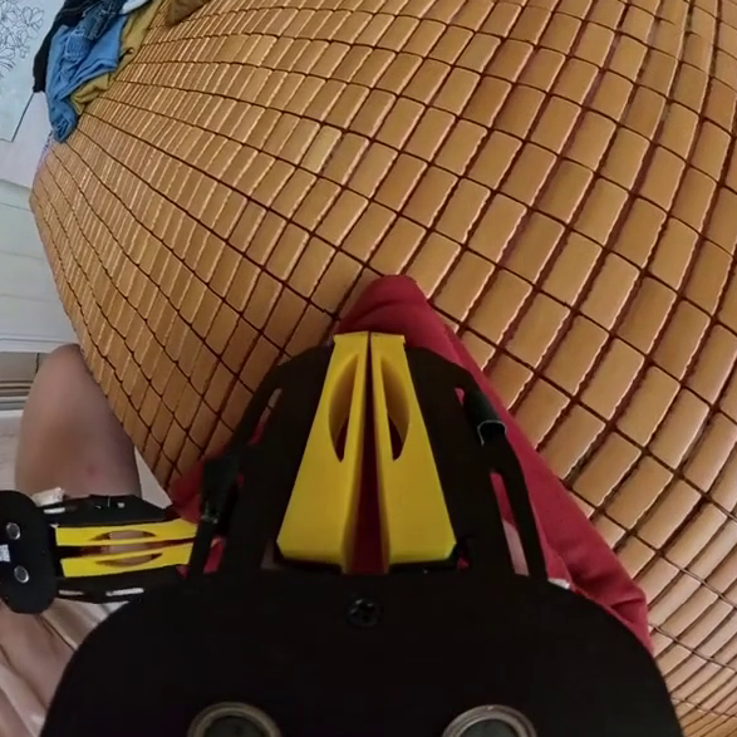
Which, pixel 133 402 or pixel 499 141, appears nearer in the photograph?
pixel 499 141

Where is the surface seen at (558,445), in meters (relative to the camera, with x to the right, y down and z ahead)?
(0.095, 0.040, 0.162)

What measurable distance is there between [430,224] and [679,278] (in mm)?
141

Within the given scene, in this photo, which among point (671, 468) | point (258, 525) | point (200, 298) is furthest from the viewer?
point (200, 298)

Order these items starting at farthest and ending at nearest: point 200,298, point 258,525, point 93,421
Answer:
point 93,421 → point 200,298 → point 258,525

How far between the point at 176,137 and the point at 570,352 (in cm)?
40.5

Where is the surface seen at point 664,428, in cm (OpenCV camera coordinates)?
(14.7, 3.4, 13.8)

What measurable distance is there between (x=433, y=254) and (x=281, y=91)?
0.667ft

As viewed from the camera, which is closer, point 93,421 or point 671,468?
point 671,468

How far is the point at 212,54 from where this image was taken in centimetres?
27.2

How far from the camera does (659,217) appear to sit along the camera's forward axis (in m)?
0.135

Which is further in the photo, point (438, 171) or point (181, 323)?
point (181, 323)

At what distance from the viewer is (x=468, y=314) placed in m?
0.181

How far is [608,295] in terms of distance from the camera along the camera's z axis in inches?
5.90

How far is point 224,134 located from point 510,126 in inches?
9.62

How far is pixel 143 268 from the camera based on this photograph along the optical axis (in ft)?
0.987

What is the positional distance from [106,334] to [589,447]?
0.452 m

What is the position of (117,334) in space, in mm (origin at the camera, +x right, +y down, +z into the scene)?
(-271, -31, 322)

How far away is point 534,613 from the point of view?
46mm

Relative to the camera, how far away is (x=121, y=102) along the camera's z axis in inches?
14.66

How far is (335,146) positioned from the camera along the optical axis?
211 millimetres

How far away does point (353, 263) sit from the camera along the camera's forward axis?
8.11 inches

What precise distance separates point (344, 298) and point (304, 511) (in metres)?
0.159
